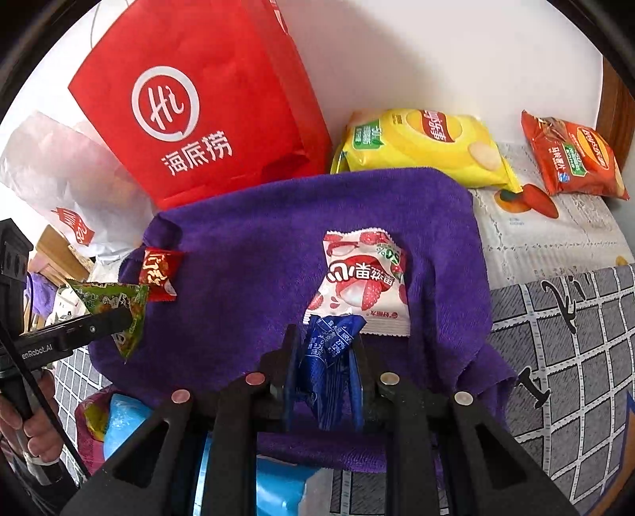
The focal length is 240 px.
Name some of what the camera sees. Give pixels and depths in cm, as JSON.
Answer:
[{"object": "red paper bag", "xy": [199, 103], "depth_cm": 15.3}, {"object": "white strawberry packet", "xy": [363, 278], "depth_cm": 15.3}, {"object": "blue packet", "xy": [330, 357], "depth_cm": 9.3}]

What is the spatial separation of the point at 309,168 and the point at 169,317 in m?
0.20

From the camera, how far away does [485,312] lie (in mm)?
107

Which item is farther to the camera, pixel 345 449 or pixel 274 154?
pixel 274 154

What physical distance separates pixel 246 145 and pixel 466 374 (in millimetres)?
230

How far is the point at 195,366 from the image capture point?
0.17 metres

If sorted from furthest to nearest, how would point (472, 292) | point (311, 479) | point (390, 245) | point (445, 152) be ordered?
point (445, 152)
point (390, 245)
point (472, 292)
point (311, 479)

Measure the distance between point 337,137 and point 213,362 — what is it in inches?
11.36

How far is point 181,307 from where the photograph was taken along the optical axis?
208mm

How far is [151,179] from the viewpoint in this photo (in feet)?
0.76

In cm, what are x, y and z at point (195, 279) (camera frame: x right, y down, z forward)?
(-12.9, 0.9, 22.4)

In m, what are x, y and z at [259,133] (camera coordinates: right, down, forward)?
(-0.053, -0.115, 0.178)

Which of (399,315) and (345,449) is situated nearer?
(345,449)

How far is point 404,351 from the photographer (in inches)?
5.34

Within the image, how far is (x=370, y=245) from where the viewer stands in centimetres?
16.9

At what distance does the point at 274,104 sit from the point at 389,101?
0.16 metres

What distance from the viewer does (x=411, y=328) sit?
14.0 centimetres

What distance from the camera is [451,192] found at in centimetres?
16.2
